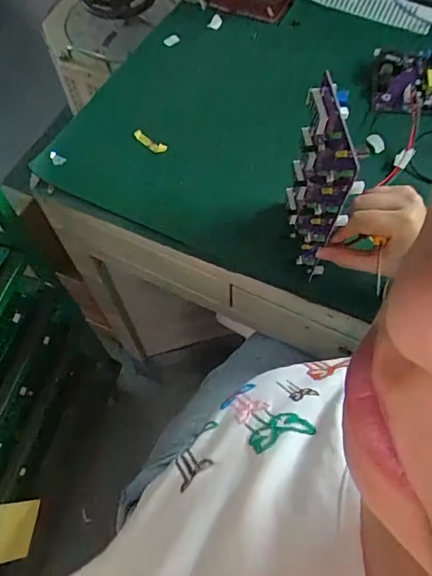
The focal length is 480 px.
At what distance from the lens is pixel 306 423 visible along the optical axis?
28.1 centimetres

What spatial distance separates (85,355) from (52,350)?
0.103 meters

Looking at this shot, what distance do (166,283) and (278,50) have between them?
386 millimetres

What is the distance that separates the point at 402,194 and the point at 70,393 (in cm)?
80.4

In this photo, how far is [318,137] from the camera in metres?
0.433

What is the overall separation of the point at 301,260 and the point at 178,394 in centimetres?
85.8

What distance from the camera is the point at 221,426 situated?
320 mm

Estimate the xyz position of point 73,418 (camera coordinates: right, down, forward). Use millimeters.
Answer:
(-306, 283, 1029)

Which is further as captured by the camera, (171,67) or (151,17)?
(151,17)

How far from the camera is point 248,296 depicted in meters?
0.582

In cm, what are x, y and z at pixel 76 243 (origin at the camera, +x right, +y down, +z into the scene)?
(-20.8, -6.6, 71.5)

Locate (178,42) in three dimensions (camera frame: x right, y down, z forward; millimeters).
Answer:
(-54, -357, 694)

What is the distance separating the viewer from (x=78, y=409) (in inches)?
40.82

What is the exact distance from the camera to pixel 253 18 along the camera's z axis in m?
0.706

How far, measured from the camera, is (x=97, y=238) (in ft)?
2.167

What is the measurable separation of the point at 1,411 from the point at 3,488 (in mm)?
151

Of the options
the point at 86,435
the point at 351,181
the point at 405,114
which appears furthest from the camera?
the point at 86,435

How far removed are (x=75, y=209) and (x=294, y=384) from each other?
1.271 feet

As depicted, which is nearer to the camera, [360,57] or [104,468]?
[360,57]

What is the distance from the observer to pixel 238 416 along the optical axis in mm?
317

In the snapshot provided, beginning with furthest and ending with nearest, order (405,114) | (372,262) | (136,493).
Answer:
(405,114), (136,493), (372,262)

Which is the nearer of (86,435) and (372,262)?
(372,262)

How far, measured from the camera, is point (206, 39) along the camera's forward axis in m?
0.700
